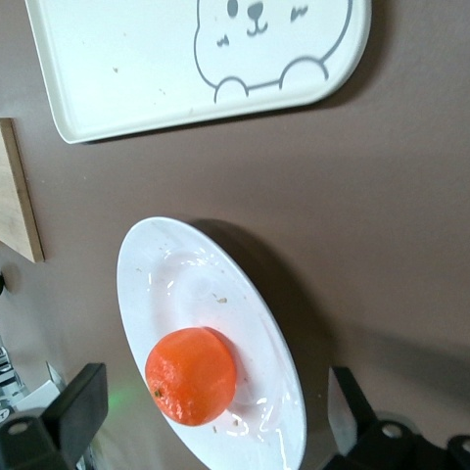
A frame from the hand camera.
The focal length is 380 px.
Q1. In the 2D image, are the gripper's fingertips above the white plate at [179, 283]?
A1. No.

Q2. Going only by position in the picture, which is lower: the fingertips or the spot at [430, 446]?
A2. The spot at [430, 446] is lower in the picture.

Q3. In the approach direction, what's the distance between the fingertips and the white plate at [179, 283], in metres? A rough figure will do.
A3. 0.17 metres ahead.

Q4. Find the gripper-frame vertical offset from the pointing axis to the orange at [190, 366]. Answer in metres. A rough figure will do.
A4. Shift 0.05 metres down.

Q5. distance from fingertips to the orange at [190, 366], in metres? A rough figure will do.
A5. Close to 0.12 metres.

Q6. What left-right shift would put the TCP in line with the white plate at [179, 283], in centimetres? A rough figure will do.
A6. 5 centimetres to the left, roughly.

